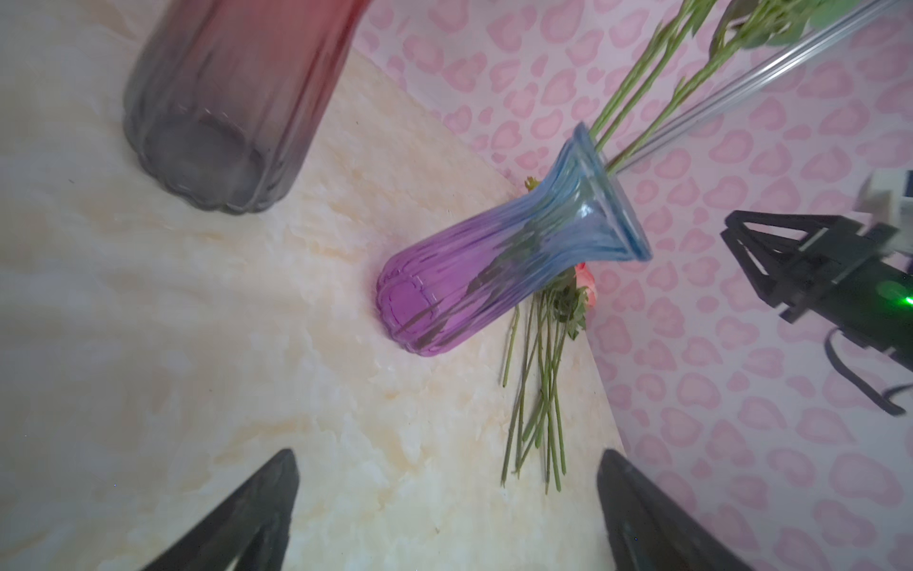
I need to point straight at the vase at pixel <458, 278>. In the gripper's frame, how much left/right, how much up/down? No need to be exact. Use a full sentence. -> To center the vase at pixel <458, 278> on the tool axis, the gripper moves 1cm right and 3cm down.
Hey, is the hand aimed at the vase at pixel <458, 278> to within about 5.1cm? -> yes
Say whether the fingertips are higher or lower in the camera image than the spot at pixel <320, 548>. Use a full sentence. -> In the camera image, the fingertips appear higher than the spot at pixel <320, 548>.
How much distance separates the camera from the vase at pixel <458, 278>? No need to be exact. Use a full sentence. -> The camera sees the vase at pixel <458, 278> at a depth of 26cm.
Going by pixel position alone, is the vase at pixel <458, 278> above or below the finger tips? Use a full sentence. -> In the picture, the vase at pixel <458, 278> is above the finger tips.
